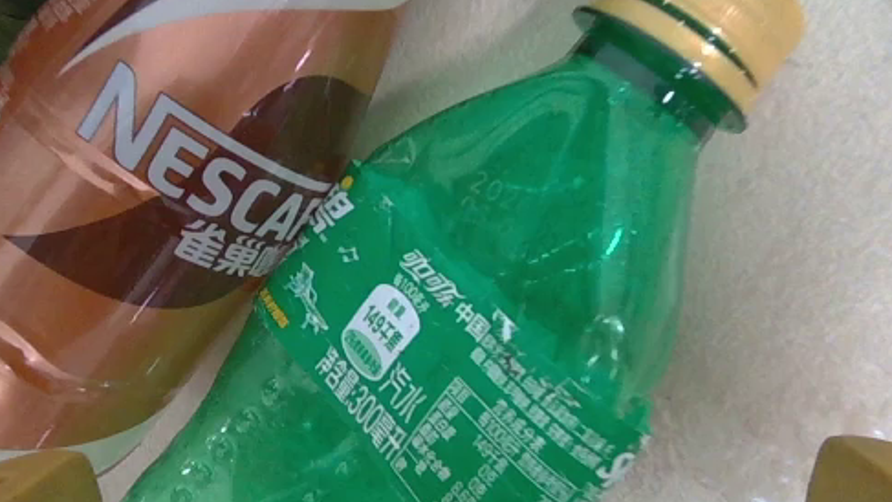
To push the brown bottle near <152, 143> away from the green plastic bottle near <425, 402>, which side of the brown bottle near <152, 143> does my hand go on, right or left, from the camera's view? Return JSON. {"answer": "right"}
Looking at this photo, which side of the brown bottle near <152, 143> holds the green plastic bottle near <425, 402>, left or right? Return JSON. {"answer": "right"}
